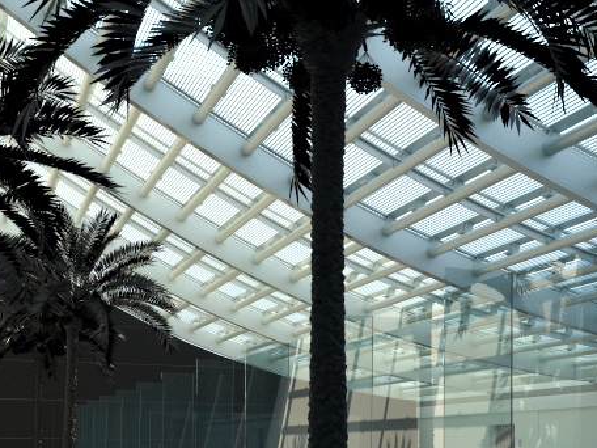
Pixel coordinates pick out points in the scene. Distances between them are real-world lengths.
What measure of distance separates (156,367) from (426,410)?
29581mm

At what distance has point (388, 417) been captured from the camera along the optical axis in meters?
9.96

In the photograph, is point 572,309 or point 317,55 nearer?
point 572,309

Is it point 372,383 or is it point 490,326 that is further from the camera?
point 372,383

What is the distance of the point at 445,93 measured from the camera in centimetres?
1016

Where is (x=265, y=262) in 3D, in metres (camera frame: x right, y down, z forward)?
(-0.75, 0.90, 26.44)

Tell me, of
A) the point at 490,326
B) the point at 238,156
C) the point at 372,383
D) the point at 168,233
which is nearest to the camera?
the point at 490,326

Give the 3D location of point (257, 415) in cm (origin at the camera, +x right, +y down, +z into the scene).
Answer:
(-48, 218, 1295)

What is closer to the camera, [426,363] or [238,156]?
[426,363]

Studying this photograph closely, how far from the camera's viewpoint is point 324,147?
8.22 metres

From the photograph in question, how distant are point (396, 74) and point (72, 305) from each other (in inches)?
532

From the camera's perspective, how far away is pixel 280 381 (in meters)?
13.1

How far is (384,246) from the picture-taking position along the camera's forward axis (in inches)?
818

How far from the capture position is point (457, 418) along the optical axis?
756cm

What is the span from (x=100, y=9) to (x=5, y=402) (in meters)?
29.9

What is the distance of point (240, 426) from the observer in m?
15.3

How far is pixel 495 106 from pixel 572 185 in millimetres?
5253

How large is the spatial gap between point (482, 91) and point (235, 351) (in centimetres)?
2895

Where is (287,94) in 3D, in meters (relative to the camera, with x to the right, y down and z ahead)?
(-0.14, -1.88, 17.59)

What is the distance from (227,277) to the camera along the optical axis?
28.9m

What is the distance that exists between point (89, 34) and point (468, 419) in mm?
13919

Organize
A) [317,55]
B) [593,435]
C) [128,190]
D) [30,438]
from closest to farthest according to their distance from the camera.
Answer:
1. [593,435]
2. [317,55]
3. [128,190]
4. [30,438]

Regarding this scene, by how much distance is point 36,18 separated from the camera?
19778 millimetres
